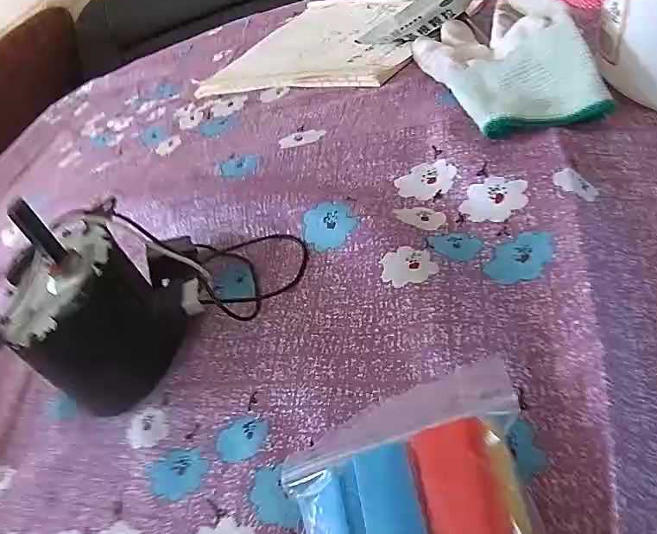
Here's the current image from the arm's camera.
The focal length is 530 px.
camera-to-spot at pixel <330, 219> minus camera-to-spot at pixel <524, 420>?
[A] 139 millimetres [B] 94 millimetres
B
Give me the range from the camera to the spot at pixel <77, 295>.
[A] 168 millimetres [B] 85 millimetres
A
Find the depth of the spot at pixel <337, 200>.
[A] 380 millimetres [B] 238 millimetres
B
Where along the depth axis is the spot at pixel <346, 322>, counting from the camera?
[A] 109 millimetres [B] 184 millimetres
B
Judging by depth only, is the spot at pixel <117, 86> nearer to the viewer than the spot at pixel <584, 206>?
[A] Yes [B] No
B
